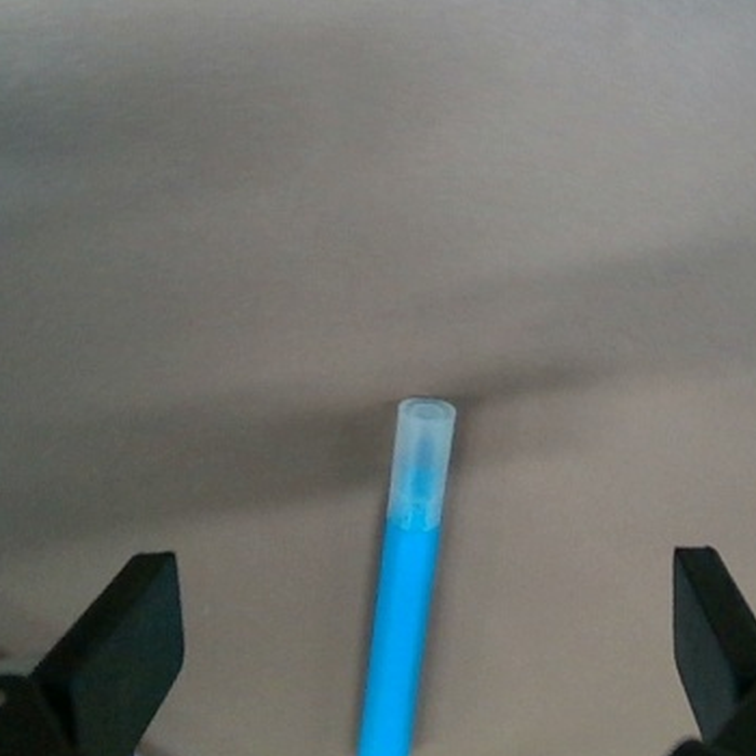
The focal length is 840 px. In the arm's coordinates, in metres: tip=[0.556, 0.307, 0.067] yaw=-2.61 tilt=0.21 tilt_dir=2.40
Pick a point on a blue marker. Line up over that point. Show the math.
Blue marker: at (426, 420)
Spot straight below the gripper: (424, 412)
Offset right in the image: about 0.000 m
Offset up in the image: about -0.001 m
Image right, in the arm's axes = (cos(yaw), sin(yaw)) = (cos(-2.61), sin(-2.61)) = (-0.862, -0.507)
Image up, in the arm's axes = (-sin(yaw), cos(yaw)) = (0.507, -0.862)
Move = offset right * image right + offset up * image up = 0.000 * (-0.862, -0.507) + (-0.001) * (0.507, -0.862) = (-0.001, 0.001) m
New position = tip + move = (0.556, 0.307) + (-0.001, 0.001) = (0.555, 0.308) m
Distance to move = sqrt((-0.001)^2 + 0.001^2) = 0.001 m
Lined up already (within 0.02 m)? 0.001 < 0.02, so yes
